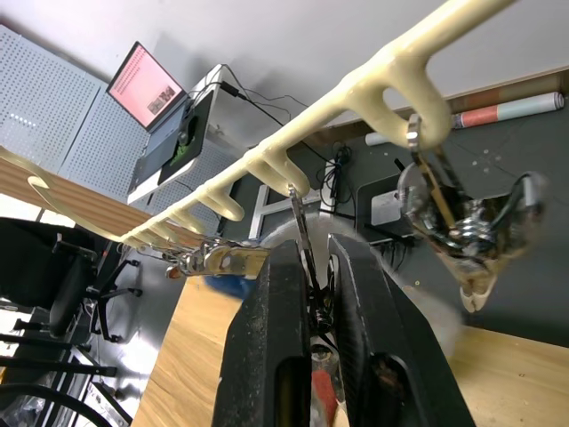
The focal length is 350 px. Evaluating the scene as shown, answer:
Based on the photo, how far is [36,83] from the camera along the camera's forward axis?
145.2cm

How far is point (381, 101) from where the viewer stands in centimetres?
8.0

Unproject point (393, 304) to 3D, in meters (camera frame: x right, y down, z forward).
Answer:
(0.021, 0.018, 0.069)

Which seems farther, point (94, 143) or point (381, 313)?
point (94, 143)

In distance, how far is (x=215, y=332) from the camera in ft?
1.751

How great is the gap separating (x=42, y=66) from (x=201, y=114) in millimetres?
916

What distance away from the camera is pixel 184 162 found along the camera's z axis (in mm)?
1044

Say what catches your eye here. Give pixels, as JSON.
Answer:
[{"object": "metal clip", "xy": [301, 226]}]

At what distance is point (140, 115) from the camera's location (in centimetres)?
140.3

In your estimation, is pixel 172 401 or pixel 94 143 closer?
pixel 172 401

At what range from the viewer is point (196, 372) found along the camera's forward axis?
53.0cm

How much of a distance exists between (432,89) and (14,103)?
181.8 cm

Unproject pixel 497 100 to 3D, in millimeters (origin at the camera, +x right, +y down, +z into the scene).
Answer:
(665, -353, 1087)

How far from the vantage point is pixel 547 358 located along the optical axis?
247 mm

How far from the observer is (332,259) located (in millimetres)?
90

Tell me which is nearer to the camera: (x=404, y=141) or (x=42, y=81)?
(x=404, y=141)

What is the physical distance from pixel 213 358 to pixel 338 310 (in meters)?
0.485

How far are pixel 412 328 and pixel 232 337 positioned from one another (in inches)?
1.36
